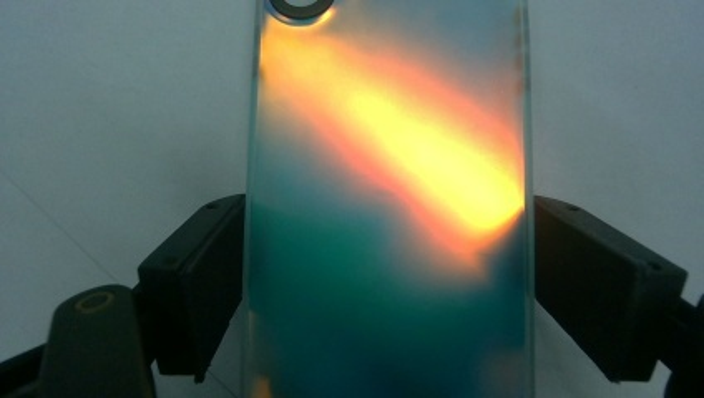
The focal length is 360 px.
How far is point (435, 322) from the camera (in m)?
0.082
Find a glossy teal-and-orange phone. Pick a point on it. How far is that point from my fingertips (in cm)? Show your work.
Where the fingertips would meet: pixel (379, 226), depth: about 11.2 cm
Glossy teal-and-orange phone: pixel (386, 206), depth: about 8.6 cm
Forward = object depth - fingertip depth = 8.6 - 11.2 = -2.6 cm
Right of the fingertips: about -0.1 cm
Down from the fingertips: about -0.7 cm
Total distance = sqrt(forward^2 + right^2 + down^2) = sqrt((-2.6)^2 + (-0.1)^2 + (-0.7)^2) = 2.7 cm
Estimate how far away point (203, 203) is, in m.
0.103
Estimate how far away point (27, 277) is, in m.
0.103
